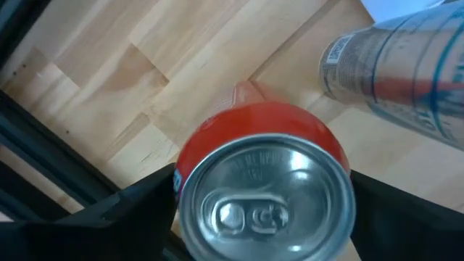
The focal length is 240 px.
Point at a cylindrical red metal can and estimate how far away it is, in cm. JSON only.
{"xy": [263, 185], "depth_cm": 7.3}
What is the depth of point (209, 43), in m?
0.172
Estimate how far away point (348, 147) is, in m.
0.192
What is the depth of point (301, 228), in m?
0.075
